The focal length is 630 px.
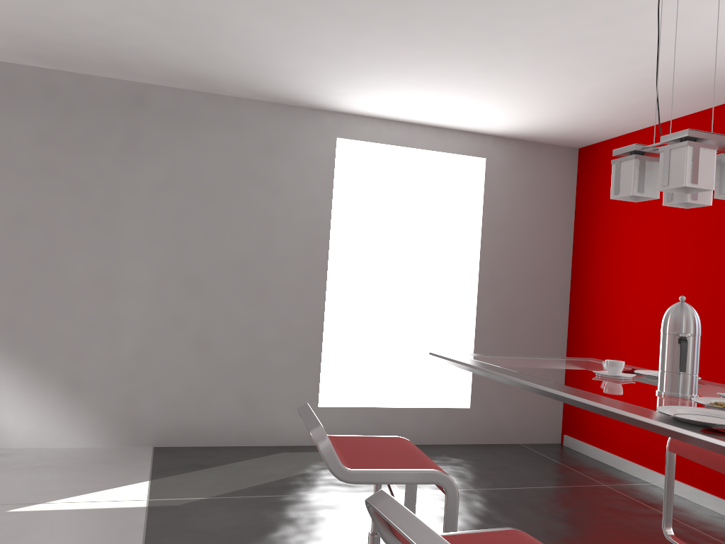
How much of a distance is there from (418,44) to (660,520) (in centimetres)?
308

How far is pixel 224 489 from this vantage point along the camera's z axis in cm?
372

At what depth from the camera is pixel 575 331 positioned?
5.42 meters

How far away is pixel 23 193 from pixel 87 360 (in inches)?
48.1

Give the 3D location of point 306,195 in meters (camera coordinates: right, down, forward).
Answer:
(-0.43, -0.59, 4.84)

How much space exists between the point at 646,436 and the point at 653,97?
2372 millimetres

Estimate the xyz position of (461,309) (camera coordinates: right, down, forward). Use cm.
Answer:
(87, 33, 553)

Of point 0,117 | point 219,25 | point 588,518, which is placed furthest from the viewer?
point 0,117

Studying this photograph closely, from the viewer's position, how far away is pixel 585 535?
3.37m

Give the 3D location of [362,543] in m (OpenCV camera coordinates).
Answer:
(0.00, 1.33, 3.07)

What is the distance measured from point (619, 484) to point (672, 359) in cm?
302

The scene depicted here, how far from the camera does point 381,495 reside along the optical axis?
1214mm

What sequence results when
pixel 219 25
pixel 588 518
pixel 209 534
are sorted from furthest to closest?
pixel 588 518
pixel 219 25
pixel 209 534

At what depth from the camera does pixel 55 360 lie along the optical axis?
14.2 ft

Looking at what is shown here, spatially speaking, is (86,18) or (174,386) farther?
(174,386)

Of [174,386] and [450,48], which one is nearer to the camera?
[450,48]

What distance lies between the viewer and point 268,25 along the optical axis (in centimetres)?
334

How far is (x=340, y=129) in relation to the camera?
4923 millimetres

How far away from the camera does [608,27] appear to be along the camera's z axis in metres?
3.08

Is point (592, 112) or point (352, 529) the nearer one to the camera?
point (352, 529)

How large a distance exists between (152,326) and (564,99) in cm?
328

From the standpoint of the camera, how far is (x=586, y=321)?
5279 mm

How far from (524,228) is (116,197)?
10.8 ft
